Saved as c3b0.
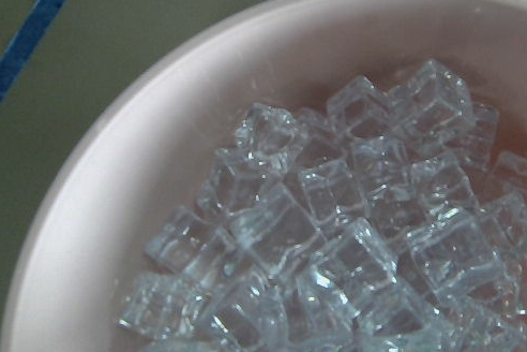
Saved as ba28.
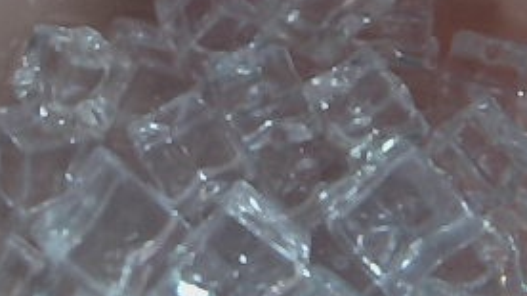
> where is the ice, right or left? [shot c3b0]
Right.
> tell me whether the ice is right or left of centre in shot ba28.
Left.
